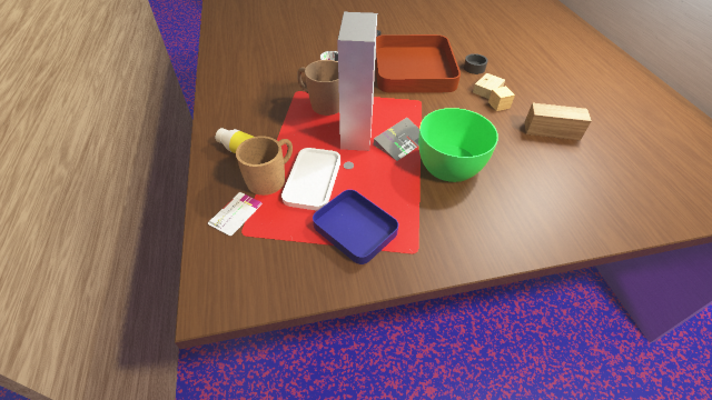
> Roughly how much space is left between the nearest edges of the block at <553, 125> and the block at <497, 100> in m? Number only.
0.054
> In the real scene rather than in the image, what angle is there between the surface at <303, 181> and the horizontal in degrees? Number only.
0
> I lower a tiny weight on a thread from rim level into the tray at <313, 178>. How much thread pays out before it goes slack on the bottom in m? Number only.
0.008
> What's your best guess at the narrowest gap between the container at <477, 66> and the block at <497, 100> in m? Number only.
0.114
